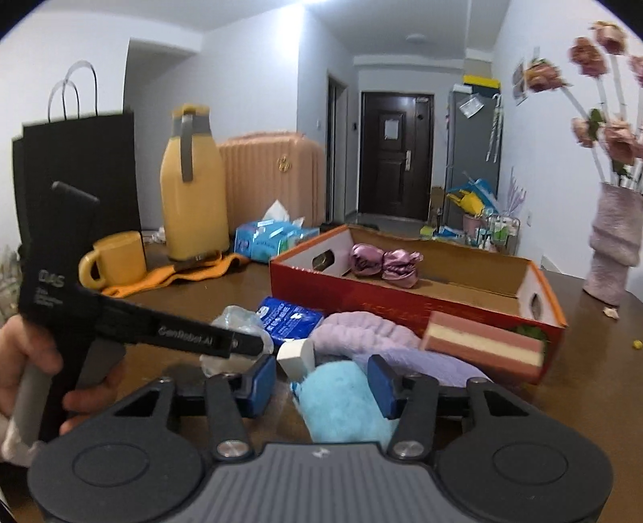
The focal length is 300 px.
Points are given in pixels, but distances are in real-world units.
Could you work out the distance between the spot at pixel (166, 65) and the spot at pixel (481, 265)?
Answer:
About 432.3 cm
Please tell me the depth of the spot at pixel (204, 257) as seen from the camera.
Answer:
About 53.1 cm
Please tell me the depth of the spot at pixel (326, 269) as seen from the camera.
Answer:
About 44.2 cm
